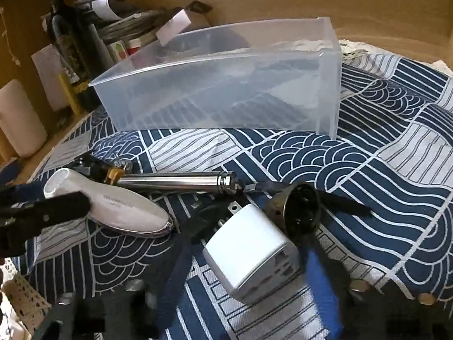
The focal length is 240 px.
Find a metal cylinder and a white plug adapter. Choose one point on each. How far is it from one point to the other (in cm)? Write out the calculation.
Metal cylinder: at (177, 182), depth: about 16.5 cm
White plug adapter: at (252, 253), depth: about 9.8 cm
Offset across the image: about 5.9 cm
Depth offset = 16.5 - 9.8 = 6.7 cm
Straight-line distance = sqrt(offset across the image^2 + depth offset^2) = sqrt(5.9^2 + 6.7^2) = 8.9 cm
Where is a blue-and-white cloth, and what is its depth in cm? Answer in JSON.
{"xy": [426, 195], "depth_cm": 12.7}
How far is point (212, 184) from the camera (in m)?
0.157
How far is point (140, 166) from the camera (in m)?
0.209
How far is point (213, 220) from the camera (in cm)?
14.8
